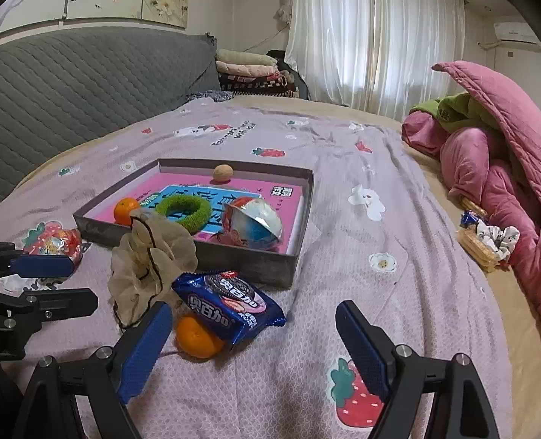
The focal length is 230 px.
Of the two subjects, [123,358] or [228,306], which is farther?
[228,306]

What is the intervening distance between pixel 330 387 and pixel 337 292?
97 mm

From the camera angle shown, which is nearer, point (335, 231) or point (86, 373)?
point (86, 373)

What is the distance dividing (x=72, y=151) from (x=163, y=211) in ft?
2.275

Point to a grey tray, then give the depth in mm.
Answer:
(247,267), 204 mm

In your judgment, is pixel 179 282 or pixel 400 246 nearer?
pixel 179 282

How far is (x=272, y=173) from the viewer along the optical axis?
392 mm

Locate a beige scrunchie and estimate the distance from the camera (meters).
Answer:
(152,255), 0.165 meters

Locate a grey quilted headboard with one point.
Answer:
(69, 85)

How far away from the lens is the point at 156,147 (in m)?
0.518

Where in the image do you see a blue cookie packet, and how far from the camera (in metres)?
[228, 305], 0.143 metres

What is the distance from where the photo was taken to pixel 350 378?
0.132 metres

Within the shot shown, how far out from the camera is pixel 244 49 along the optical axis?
223.2cm

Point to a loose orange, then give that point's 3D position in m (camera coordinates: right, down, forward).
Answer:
[197, 339], at (-0.051, 0.084, 0.143)

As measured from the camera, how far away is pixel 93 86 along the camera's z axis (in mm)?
634

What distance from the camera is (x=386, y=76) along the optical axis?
2.064 metres

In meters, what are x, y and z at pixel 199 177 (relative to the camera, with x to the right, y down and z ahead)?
(-0.128, -0.078, 0.405)

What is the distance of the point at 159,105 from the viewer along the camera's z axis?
3.519ft

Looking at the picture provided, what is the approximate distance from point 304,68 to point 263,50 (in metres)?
0.543

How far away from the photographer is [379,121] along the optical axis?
1.160 m

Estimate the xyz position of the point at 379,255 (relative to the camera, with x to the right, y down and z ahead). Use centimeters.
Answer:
(13.1, 4.1, 25.6)

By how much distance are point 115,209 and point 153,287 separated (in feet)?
0.481
